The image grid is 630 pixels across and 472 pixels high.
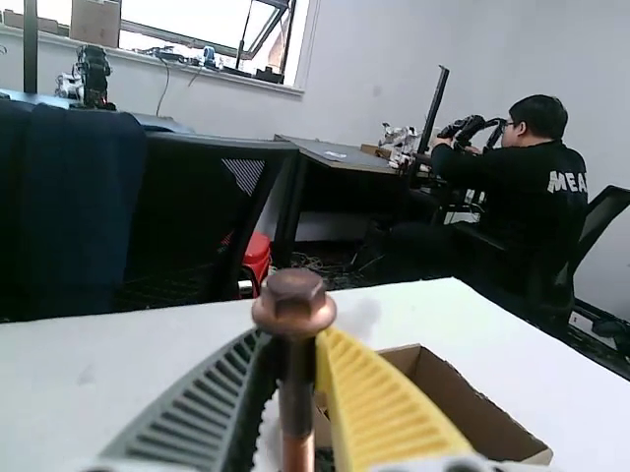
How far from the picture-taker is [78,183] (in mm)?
470

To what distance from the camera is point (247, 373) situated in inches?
3.79

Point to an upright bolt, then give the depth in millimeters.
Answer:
(292, 301), 112 millimeters

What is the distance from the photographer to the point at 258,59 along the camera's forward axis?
2097 mm

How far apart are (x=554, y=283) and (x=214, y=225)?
4.157ft

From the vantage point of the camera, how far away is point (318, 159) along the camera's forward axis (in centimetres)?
186.5

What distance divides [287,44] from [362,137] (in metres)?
0.612

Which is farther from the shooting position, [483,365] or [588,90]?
[588,90]

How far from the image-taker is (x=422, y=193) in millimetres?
1937

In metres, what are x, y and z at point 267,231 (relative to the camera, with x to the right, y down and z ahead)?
(-0.259, -0.026, 2.317)

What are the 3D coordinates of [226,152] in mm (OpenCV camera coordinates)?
(-123, -115, 609)

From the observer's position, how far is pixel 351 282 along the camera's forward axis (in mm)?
2305

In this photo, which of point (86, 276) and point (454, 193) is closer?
point (86, 276)

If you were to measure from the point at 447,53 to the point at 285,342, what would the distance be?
2.676 metres

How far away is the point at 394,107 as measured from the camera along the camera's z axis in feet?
7.980

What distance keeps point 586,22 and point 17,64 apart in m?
2.450

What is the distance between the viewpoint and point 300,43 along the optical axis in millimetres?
2091

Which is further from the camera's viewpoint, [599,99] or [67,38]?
[599,99]
